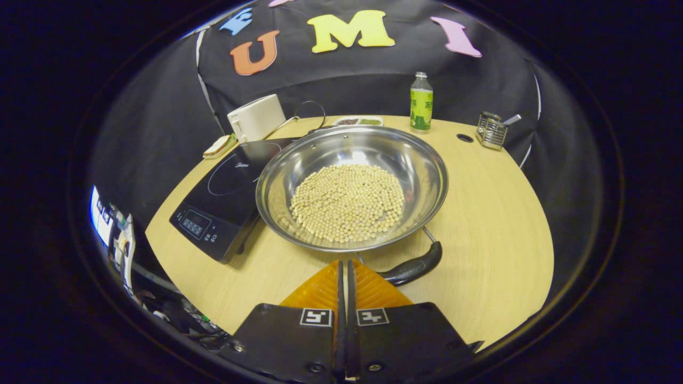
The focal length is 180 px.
Estimate how far from the lens the induction cooktop @ (221, 200) is. I need it in centimetres. Return JSON.

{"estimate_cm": 25}

distance camera the surface at (275, 117)
I need it in centimetres. Return JSON.

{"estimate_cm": 57}

dist the worktop @ (481, 213) to the pot @ (352, 186)? I need it in centimetres. Return JSON.

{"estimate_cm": 23}

Distance of the pot @ (352, 186) from camera < 40 cm? Return JSON.

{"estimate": true}

